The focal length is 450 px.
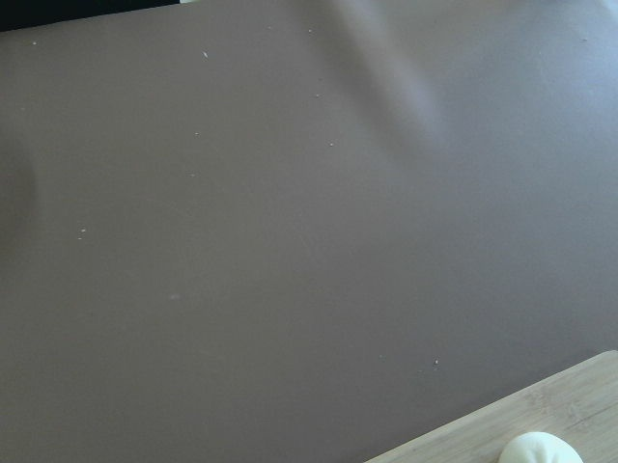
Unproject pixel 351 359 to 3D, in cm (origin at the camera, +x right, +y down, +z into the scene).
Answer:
(3.2, 9.6, 34.4)

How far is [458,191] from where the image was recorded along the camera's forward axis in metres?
0.418

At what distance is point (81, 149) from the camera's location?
1.273 ft

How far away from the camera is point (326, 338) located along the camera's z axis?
0.348 meters

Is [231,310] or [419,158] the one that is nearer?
[231,310]

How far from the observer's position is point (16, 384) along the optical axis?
309mm

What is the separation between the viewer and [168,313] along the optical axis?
0.341 meters

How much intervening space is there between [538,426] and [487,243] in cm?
15.2

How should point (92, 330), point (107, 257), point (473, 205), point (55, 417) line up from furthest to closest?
point (473, 205) > point (107, 257) > point (92, 330) > point (55, 417)

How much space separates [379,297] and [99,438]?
0.226m

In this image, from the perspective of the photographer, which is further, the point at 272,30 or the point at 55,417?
the point at 272,30

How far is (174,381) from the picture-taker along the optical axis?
1.057 ft

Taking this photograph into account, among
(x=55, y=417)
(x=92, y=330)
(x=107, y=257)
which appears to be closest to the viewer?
(x=55, y=417)

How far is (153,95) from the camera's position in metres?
0.420

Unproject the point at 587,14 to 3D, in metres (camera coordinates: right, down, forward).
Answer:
(0.342, -0.270, 0.548)

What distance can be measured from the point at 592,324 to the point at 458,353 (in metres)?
0.126

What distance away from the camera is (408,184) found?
41.4 cm

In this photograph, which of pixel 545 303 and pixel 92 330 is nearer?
pixel 92 330

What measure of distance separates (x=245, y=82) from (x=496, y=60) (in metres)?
0.278

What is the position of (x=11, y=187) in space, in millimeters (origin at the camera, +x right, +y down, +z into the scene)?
(-244, -38, 366)

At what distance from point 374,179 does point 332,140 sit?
55mm

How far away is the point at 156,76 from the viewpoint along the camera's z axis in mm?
429

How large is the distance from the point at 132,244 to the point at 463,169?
30.5 centimetres
